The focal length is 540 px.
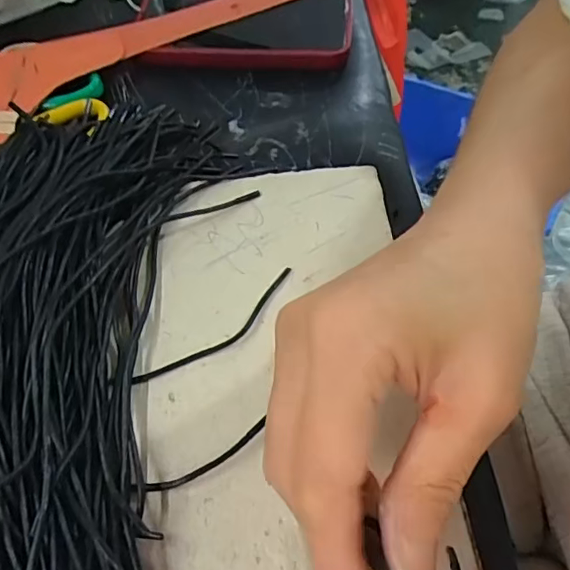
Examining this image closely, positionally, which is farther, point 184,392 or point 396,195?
point 396,195

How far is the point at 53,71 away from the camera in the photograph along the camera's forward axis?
39.4 cm

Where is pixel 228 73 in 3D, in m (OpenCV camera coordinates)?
(-0.042, -0.155, 0.407)

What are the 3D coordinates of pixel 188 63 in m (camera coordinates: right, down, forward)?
(-0.072, -0.164, 0.410)

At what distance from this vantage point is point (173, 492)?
213 mm

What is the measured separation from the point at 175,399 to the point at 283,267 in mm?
85

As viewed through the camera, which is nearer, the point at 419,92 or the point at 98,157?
the point at 98,157

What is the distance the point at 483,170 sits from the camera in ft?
0.691

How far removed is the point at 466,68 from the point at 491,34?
226mm

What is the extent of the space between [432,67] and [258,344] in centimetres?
175.0

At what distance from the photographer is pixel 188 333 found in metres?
0.256

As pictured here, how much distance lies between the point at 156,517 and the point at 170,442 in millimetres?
30

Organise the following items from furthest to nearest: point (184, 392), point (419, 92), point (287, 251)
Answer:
point (419, 92)
point (287, 251)
point (184, 392)

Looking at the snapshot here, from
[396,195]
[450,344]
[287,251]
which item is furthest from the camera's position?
[396,195]

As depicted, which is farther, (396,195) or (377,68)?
(377,68)

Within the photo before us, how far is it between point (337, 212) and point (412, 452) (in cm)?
17.1

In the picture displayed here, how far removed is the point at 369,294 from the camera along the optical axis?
0.477 ft

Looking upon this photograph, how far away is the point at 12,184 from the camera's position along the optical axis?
0.269 metres

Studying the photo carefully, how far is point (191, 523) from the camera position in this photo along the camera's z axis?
0.207m

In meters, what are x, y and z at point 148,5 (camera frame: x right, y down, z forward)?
(-0.112, -0.228, 0.453)

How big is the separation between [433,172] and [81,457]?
1.264 metres

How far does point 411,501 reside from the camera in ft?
0.472

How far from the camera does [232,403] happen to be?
234 mm
